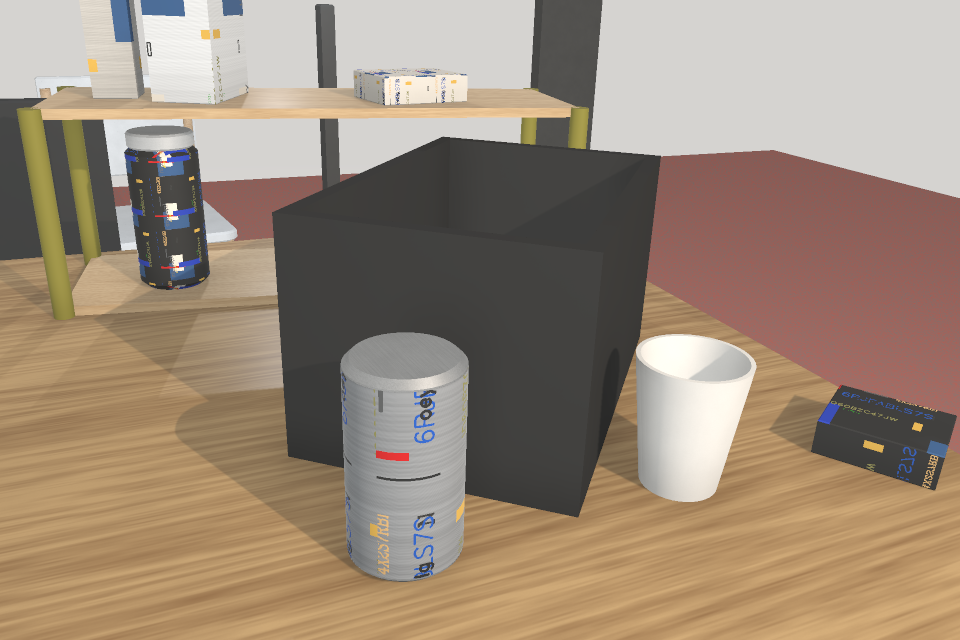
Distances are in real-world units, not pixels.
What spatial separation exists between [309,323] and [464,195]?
0.289 meters

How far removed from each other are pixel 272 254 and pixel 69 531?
499mm

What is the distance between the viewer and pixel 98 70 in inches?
29.57

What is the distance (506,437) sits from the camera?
1.617 ft

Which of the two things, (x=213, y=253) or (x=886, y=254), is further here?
(x=886, y=254)

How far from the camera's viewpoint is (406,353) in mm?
420

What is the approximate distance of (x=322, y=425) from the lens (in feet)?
1.747

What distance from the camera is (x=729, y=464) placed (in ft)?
1.837

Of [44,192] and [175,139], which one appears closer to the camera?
[44,192]

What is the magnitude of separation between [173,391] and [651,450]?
14.49 inches

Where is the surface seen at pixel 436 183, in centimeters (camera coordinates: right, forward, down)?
(-3.9, 72.2, -12.1)

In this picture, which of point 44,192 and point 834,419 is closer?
point 834,419

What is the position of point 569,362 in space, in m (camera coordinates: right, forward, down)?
(0.051, 0.462, 0.024)

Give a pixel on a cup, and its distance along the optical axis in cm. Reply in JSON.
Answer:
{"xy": [688, 412], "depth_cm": 48.4}

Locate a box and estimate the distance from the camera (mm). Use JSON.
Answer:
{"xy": [410, 86], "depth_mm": 789}

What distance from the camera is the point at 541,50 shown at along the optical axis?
3016mm

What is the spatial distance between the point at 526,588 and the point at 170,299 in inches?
19.90

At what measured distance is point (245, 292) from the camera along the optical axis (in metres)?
0.812

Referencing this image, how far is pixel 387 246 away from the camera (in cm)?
47.1
